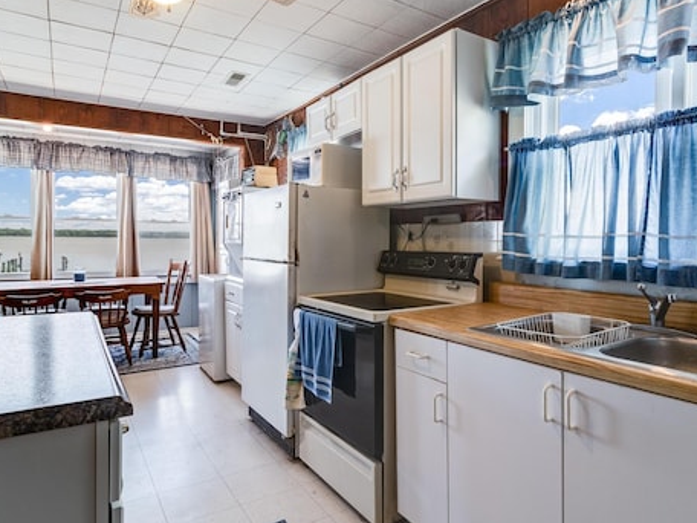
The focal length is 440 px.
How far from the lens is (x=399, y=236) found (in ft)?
9.34

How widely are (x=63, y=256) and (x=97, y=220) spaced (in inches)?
21.7

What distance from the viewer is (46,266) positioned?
17.3 feet

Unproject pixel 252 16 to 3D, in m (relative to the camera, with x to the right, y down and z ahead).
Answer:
(-0.55, -1.42, 2.52)

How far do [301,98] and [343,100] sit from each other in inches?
49.7

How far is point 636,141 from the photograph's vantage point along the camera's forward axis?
164 cm

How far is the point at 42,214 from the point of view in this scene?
206 inches

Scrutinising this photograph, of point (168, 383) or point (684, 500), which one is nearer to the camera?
point (684, 500)

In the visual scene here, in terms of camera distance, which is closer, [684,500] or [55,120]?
[684,500]

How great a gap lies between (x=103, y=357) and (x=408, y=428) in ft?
3.85

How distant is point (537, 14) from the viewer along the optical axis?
78.9 inches

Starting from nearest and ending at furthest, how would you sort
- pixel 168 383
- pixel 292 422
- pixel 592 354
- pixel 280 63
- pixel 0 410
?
1. pixel 0 410
2. pixel 592 354
3. pixel 292 422
4. pixel 280 63
5. pixel 168 383

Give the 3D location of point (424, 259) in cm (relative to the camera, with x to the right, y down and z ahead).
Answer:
(43, -2, 248)

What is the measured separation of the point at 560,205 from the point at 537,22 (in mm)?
853

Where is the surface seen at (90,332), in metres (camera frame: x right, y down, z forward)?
(-0.83, 0.22, 1.49)

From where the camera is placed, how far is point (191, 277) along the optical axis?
6.00 meters

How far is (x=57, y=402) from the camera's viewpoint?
34.6 inches

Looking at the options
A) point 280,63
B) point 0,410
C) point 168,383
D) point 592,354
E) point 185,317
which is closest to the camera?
point 0,410

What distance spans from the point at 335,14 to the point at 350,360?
190cm

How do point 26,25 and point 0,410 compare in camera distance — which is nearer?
point 0,410

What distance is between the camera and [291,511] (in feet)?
6.96

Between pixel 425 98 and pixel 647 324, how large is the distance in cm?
139

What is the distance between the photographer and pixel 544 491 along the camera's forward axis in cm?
133
